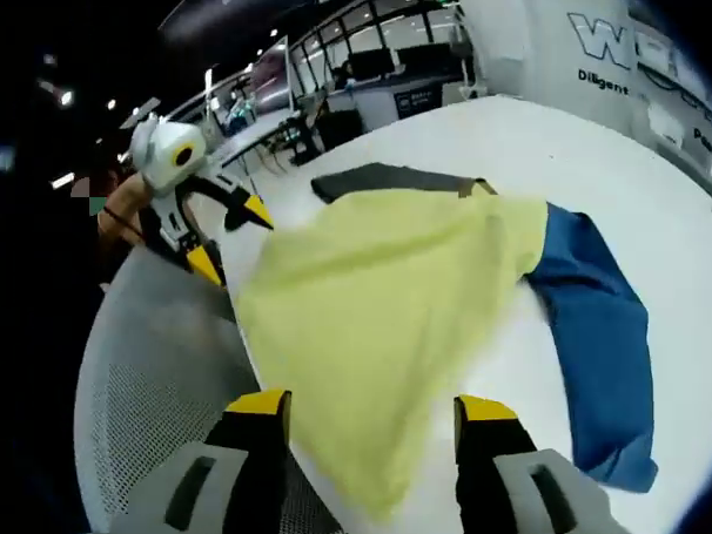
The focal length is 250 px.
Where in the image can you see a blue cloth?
[595,340]

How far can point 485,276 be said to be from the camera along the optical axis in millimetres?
217

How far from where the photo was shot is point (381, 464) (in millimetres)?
136

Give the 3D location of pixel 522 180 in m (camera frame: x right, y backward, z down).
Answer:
(0.257, -0.308, -0.141)

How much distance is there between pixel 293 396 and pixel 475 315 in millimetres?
176

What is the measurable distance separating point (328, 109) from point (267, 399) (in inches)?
122.64

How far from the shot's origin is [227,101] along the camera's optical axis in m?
4.524

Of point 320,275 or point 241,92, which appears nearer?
point 320,275

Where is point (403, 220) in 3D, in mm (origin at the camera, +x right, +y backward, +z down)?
(60, -309, -60)

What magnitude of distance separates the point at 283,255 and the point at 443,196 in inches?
9.33

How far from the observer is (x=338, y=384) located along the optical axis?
0.629ft

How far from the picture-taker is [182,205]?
0.229 m

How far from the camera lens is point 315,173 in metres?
0.533

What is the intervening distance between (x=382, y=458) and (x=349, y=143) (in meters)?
0.679

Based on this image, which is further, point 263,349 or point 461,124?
point 461,124

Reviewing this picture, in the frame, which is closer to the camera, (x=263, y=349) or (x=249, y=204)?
(x=263, y=349)

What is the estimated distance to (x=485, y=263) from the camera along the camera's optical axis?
222 mm

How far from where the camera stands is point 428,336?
0.197 meters
